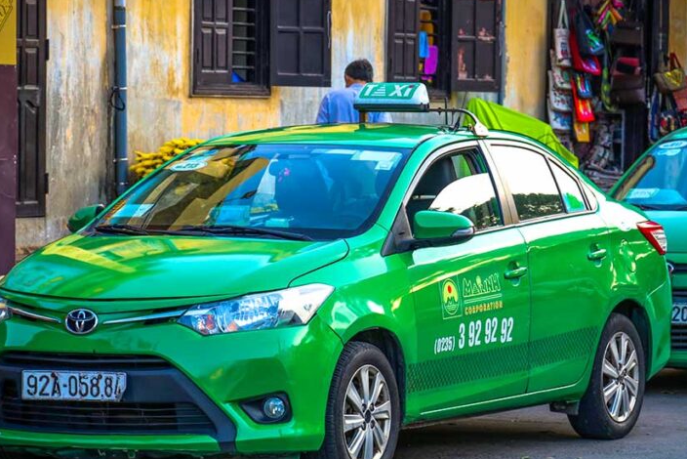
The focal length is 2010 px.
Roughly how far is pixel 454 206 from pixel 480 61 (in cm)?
1356

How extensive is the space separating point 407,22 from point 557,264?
39.4 ft

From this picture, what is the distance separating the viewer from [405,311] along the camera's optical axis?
28.7 ft

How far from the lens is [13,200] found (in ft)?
45.9

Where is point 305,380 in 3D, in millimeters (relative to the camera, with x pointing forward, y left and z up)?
(8168, 153, -613)

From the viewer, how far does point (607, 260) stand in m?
10.3

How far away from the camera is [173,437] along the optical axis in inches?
320

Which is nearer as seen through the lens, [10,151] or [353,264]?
[353,264]

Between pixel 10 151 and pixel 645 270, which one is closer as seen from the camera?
pixel 645 270

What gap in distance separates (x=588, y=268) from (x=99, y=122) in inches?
344

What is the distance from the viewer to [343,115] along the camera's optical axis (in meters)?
16.5

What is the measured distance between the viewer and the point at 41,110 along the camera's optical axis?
1739 cm

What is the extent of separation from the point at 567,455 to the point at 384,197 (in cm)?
171

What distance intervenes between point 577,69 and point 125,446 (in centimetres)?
1643

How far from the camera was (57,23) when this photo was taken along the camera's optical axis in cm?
1753

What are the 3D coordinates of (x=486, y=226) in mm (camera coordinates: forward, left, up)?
(9561, -680, 16)

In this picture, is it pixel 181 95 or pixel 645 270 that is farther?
pixel 181 95

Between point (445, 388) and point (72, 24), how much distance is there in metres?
9.36

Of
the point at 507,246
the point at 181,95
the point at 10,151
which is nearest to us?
the point at 507,246

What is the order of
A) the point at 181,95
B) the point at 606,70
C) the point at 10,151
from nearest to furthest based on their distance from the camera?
the point at 10,151, the point at 181,95, the point at 606,70

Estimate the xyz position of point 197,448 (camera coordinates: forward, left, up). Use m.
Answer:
(8.12, 0.59, -0.88)

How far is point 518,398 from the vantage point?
9686mm

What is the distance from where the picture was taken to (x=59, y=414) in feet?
27.2
